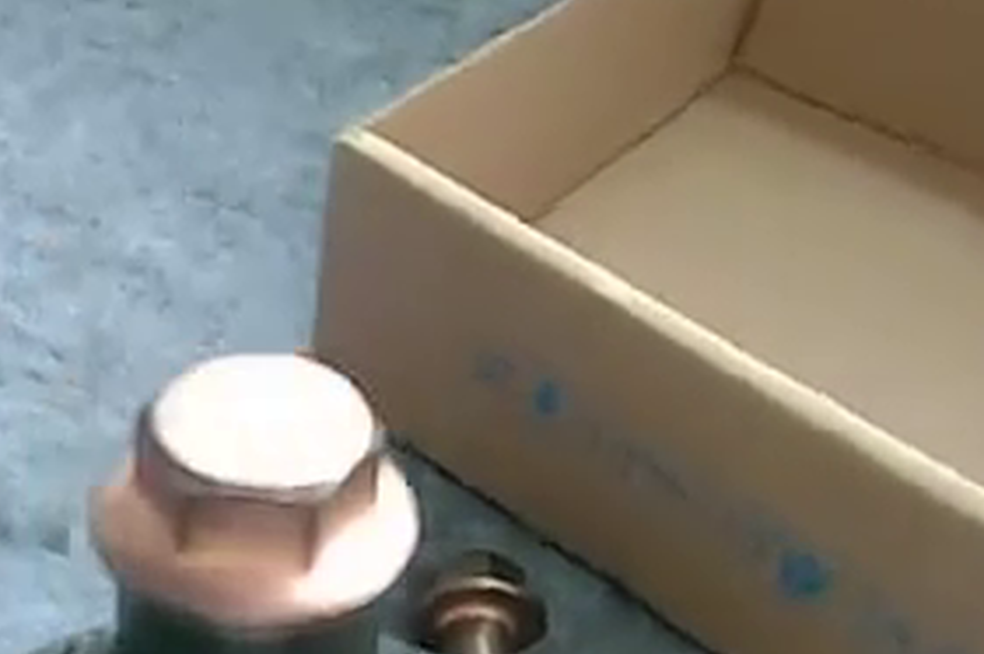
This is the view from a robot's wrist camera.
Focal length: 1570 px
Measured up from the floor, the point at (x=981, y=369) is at 0 cm.
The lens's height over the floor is 19 cm.
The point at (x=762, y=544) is 3 cm above the floor.
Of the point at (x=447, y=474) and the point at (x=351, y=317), the point at (x=447, y=474) is lower.
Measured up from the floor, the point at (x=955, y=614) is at 4 cm.
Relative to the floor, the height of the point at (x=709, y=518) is 3 cm.
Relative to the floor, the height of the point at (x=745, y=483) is 4 cm.
